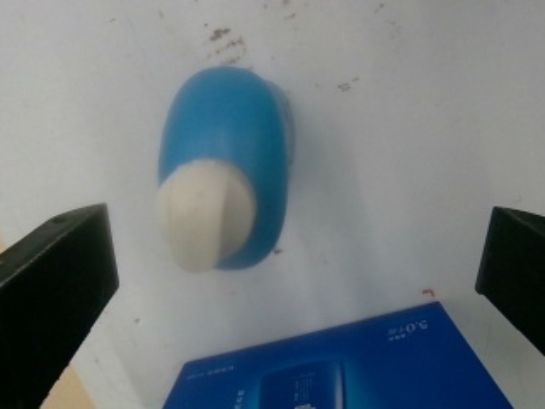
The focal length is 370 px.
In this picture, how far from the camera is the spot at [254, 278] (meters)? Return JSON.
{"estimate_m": 0.329}
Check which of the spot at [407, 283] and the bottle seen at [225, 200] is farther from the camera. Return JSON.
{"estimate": "spot at [407, 283]"}
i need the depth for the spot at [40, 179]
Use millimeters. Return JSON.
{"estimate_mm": 319}
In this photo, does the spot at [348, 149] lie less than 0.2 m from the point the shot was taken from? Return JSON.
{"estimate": false}
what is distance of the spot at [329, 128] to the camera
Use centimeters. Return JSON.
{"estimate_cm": 29.2}
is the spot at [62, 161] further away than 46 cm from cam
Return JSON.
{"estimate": false}
